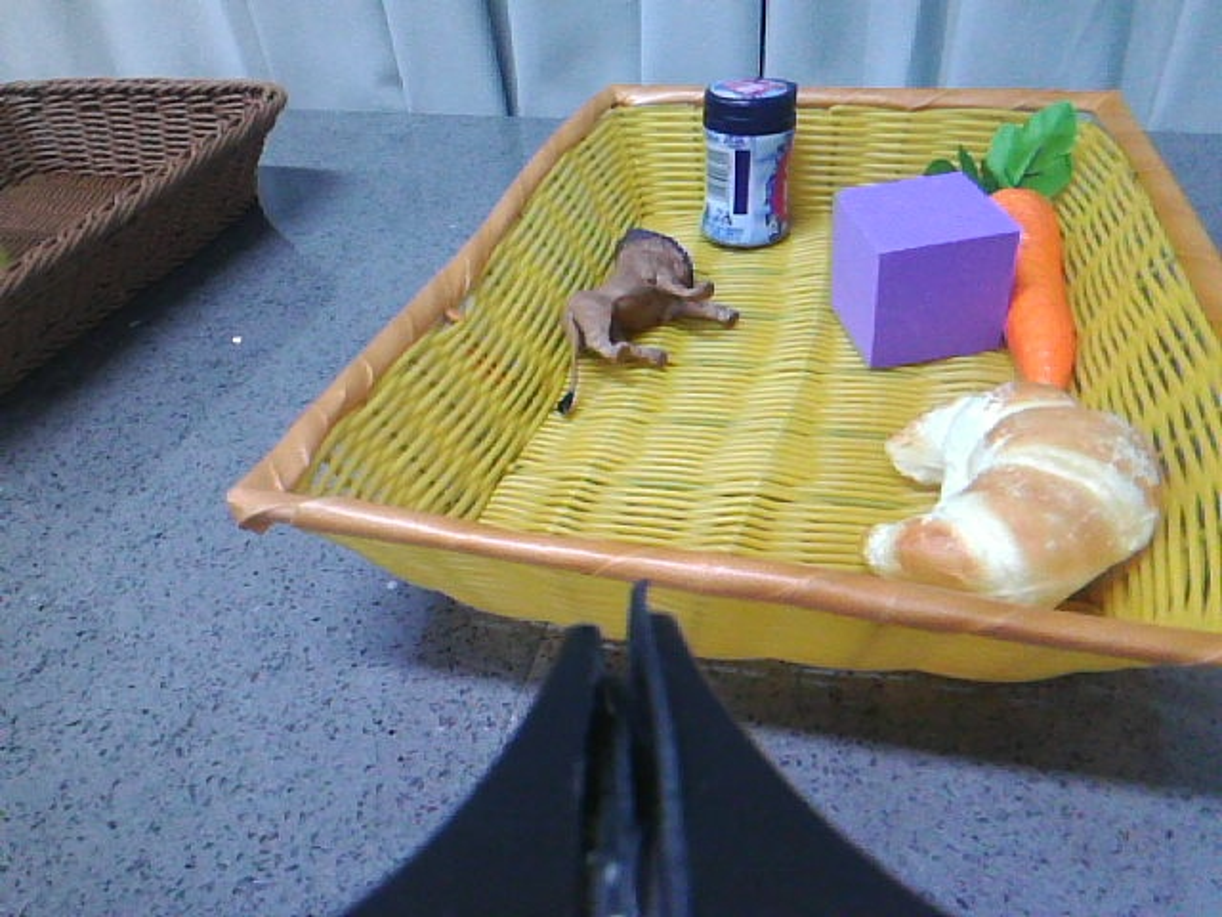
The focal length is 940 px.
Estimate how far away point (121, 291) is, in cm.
50.8
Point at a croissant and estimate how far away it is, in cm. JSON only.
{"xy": [1051, 482], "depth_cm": 27.6}
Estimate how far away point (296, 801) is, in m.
0.277
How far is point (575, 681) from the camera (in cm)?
9.6
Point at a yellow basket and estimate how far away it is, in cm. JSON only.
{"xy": [722, 476], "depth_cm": 36.2}
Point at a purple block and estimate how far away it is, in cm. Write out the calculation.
Pixel: (923, 247)
Endpoints: (832, 280), (1014, 257)
Apparent size = √((1014 − 832)² + (280 − 257)²) = 183 px
Actual size ≈ 8.0 cm
Depth = focal length × actual size ÷ apparent size = 940 × 8.0 ÷ 183 = 41.1 cm
